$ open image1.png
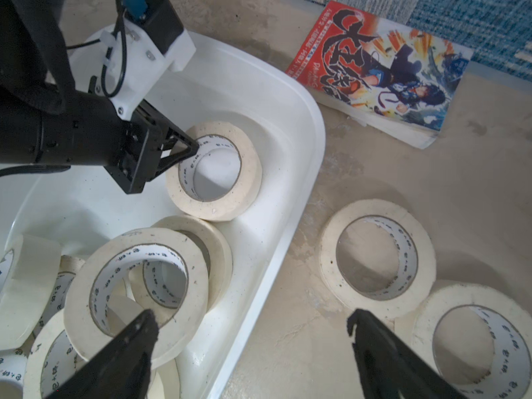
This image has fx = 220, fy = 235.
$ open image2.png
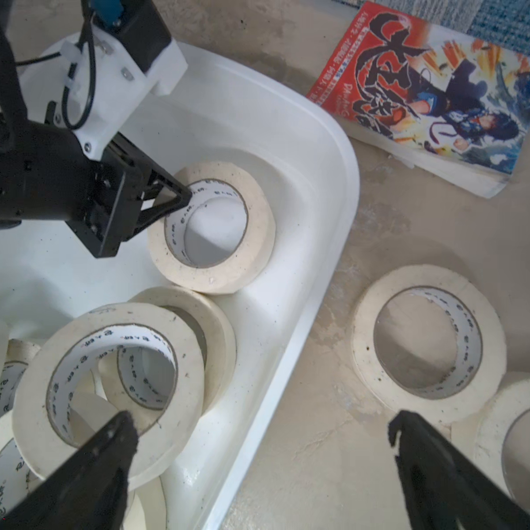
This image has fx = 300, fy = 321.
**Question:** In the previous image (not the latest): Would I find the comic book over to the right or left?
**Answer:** Right

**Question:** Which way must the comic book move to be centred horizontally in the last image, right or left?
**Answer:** Left

